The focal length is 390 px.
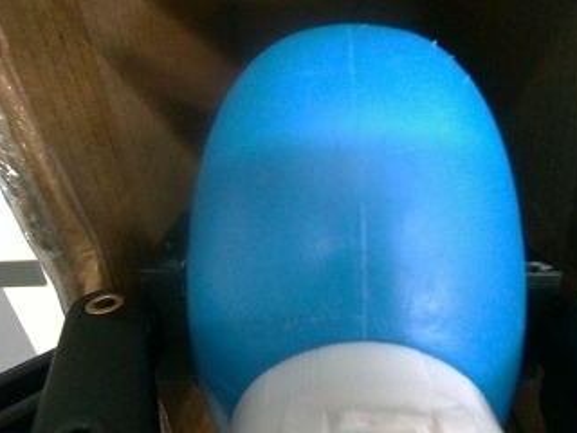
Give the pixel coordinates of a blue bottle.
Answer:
(356, 217)

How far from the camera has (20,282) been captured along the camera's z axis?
282mm

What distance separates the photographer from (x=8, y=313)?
108.6cm

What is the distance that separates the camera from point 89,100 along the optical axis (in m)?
0.069

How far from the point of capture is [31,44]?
0.183 feet

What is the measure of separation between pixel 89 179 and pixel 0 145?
0.46 inches

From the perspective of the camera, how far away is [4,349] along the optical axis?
1141mm

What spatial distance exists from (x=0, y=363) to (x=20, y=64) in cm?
145.3

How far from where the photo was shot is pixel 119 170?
0.072 metres

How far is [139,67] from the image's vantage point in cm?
8.8

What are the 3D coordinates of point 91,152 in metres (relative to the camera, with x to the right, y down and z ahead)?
(-0.035, -0.011, 0.070)

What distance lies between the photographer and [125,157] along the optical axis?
8.1 centimetres

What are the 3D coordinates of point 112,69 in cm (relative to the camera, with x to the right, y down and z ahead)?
(-3.4, -2.9, 7.6)
